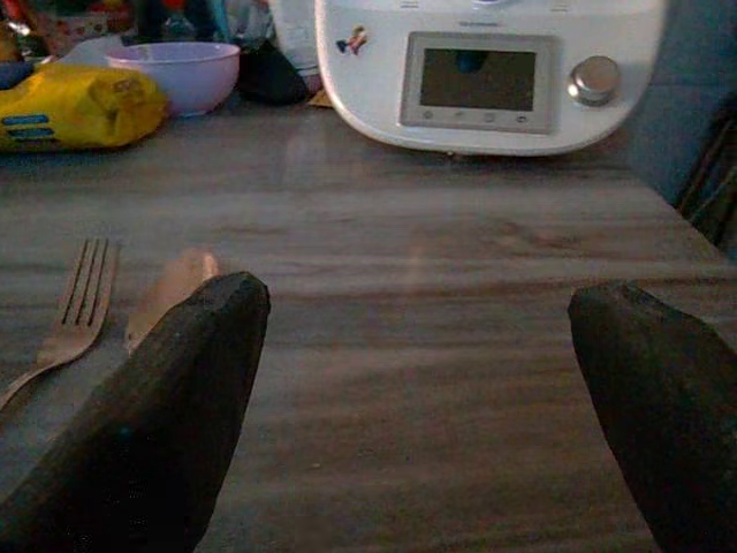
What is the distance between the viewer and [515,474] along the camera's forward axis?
15.7 cm

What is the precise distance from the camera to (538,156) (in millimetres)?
406

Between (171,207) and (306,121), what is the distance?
8.84 inches

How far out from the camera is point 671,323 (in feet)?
0.252

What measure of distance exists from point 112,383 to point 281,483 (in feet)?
0.349

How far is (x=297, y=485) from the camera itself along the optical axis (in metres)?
0.153

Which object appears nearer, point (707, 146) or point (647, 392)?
point (647, 392)

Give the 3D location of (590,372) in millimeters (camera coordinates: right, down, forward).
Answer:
(44, 20, 94)

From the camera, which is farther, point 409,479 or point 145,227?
point 145,227

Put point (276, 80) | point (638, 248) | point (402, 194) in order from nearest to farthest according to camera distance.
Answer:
point (638, 248) < point (402, 194) < point (276, 80)

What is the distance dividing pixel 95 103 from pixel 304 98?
0.263 m

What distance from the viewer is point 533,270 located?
263 millimetres

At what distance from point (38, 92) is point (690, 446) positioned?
1.514 ft

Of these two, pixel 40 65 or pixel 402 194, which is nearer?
pixel 402 194

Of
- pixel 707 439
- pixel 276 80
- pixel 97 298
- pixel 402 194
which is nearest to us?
pixel 707 439

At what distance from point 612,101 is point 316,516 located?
367 millimetres

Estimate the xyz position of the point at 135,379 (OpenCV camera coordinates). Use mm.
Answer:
(-32, 14, 62)

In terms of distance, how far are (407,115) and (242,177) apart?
143mm

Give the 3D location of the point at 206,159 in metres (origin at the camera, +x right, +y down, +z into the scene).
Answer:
(-0.143, -0.098, 0.404)

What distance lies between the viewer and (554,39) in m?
0.377

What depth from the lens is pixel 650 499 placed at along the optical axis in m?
0.074

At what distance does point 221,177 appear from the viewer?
0.367 metres

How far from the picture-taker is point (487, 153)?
0.375 metres
